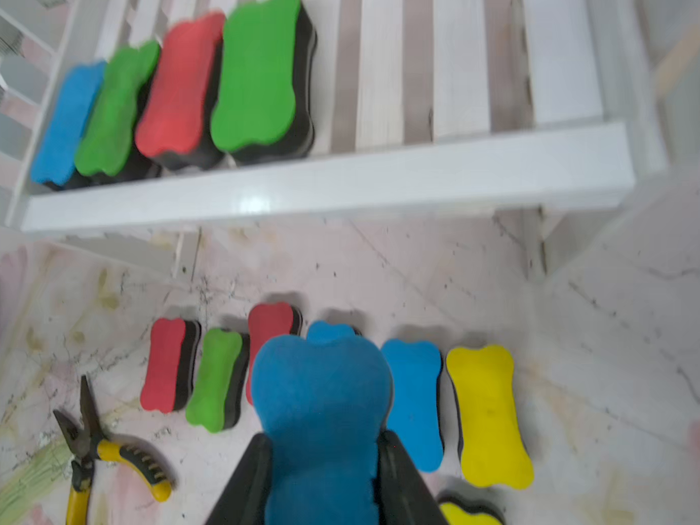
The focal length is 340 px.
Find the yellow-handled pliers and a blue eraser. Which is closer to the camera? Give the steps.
Yellow-handled pliers: pixel (86, 441), depth ≈ 30.6 cm
Blue eraser: pixel (53, 168), depth ≈ 18.1 cm
Comparison: 18.1 < 30.6
Closer: blue eraser
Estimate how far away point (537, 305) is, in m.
0.22
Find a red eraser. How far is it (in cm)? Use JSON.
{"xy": [175, 335], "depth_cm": 28.9}
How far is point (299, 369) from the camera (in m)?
0.09
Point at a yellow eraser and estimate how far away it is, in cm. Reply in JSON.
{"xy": [495, 461], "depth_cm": 18.9}
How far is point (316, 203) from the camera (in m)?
0.13
